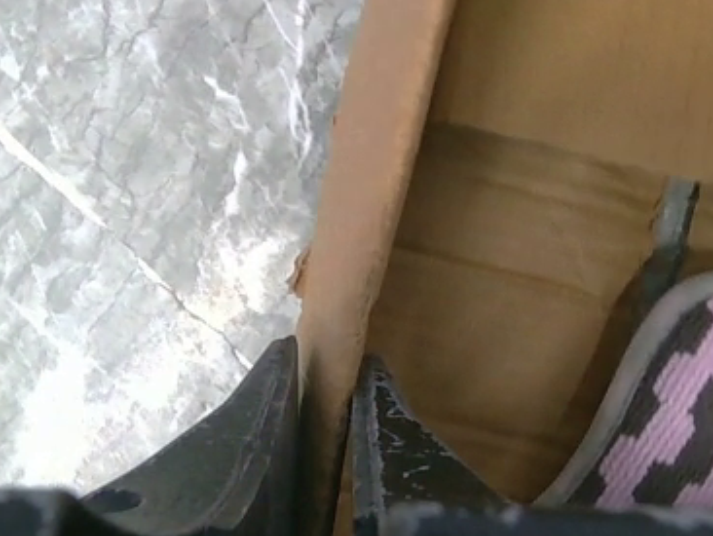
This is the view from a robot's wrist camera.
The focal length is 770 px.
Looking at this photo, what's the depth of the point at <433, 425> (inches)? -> 8.5 in.
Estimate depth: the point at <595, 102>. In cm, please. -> 19.7 cm.
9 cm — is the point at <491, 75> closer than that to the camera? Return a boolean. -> False
